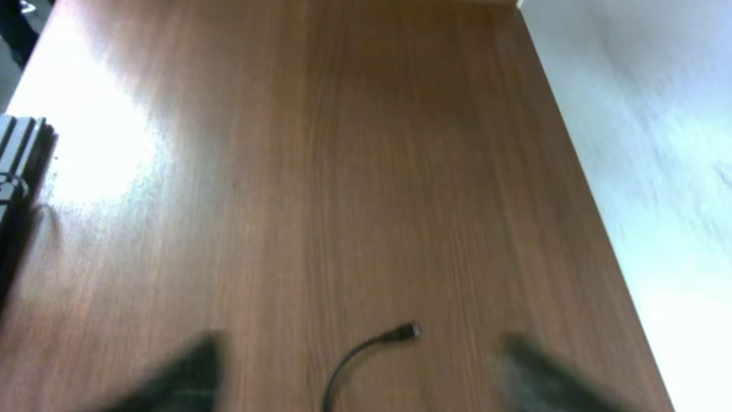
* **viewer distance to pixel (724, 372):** 41 cm
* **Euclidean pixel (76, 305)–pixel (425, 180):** 44 cm
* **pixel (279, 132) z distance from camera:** 56 cm
